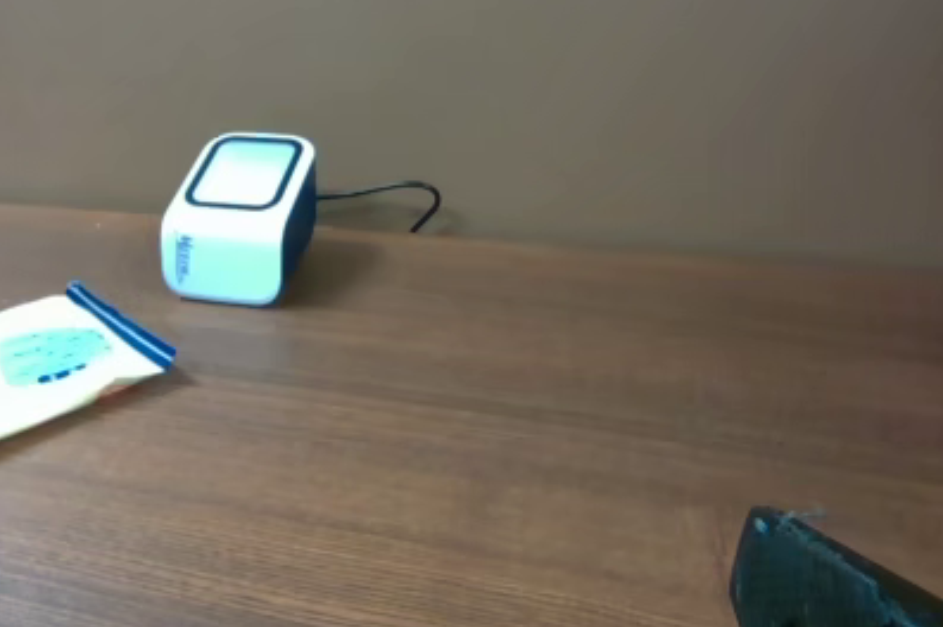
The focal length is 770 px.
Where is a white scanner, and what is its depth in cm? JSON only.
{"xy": [241, 214], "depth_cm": 52.0}
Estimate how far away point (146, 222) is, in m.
0.67
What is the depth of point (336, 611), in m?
0.30
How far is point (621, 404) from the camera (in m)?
0.42
